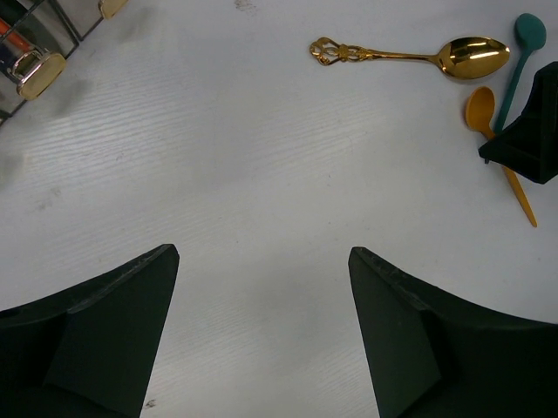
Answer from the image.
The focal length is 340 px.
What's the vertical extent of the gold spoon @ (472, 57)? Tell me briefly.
The gold spoon @ (472, 57) rises 26 mm from the tabletop.
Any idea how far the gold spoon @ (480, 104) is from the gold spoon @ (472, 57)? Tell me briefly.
The gold spoon @ (480, 104) and the gold spoon @ (472, 57) sit about 51 mm from each other.
